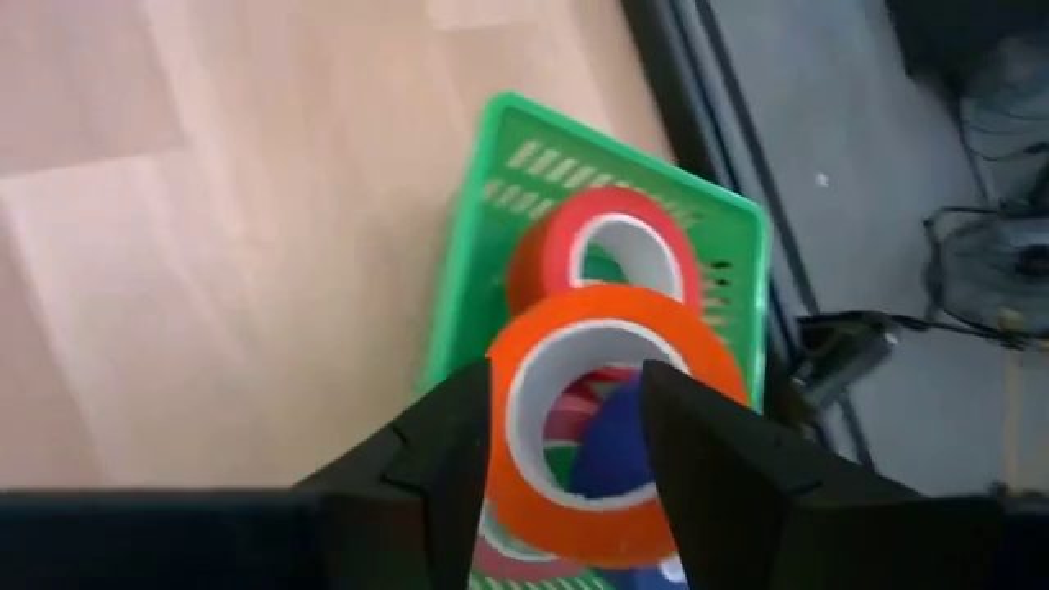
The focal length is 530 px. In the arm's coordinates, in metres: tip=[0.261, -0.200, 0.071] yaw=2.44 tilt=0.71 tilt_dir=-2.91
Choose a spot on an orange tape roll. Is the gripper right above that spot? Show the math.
Orange tape roll: at (602, 415)
Spot straight below the gripper: (539, 388)
Error right in the picture ≈ 0.019 m
Error up in the picture ≈ -0.006 m
Picture right, in the arm's axes = (cos(yaw), sin(yaw)) = (cos(2.44), sin(2.44)) = (-0.764, 0.645)
Picture up, in the arm's axes = (-sin(yaw), cos(yaw)) = (-0.645, -0.764)
Move = error right × picture right + error up × picture up = 0.019 × (-0.764, 0.645) + (-0.006) × (-0.645, -0.764) = (-0.011, 0.017) m
Goal = tip + move = (0.261, -0.200) + (-0.011, 0.017) = (0.250, -0.183) m
Distance to move = √((-0.011)² + 0.017²) = 0.02025 m
Lined up (within 0.02 m)? 0.02025 ≥ 0.02, so no
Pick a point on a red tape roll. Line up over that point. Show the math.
Red tape roll: at (605, 245)
Spot straight below the gripper: (539, 388)
Error right in the picture ≈ 0.037 m
Error up in the picture ≈ 0.046 m
Picture right, in the arm's axes = (cos(yaw), sin(yaw)) = (cos(2.44), sin(2.44)) = (-0.764, 0.645)
Picture up, in the arm's axes = (-sin(yaw), cos(yaw)) = (-0.645, -0.764)
Move = error right × picture right + error up × picture up = 0.037 × (-0.764, 0.645) + 0.046 × (-0.645, -0.764) = (-0.058, -0.011) m
Goal = tip + move = (0.261, -0.200) + (-0.058, -0.011) = (0.203, -0.211) m
Distance to move = √((-0.058)² + (-0.011)²) = 0.059 m
Lined up before moving (within 0.02 m)? 0.059 ≥ 0.02, so no
